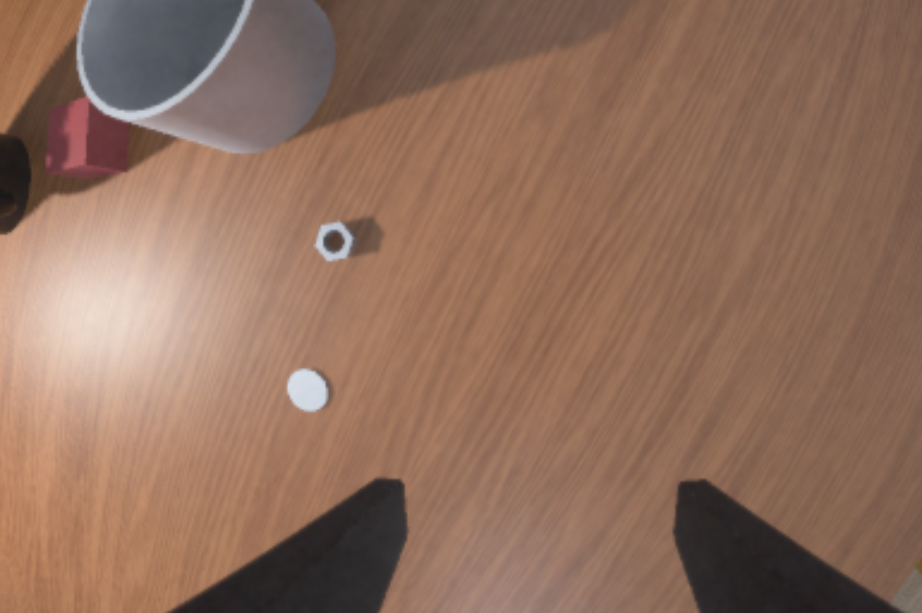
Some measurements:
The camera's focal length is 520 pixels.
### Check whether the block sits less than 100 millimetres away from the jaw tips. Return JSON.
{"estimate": false}

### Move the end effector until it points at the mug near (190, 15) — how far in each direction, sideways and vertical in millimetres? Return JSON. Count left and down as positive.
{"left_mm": 172, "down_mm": -178}

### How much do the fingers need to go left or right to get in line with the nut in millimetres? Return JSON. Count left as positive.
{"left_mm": 97}

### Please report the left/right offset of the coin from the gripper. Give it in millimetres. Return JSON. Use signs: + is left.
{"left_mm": 110}

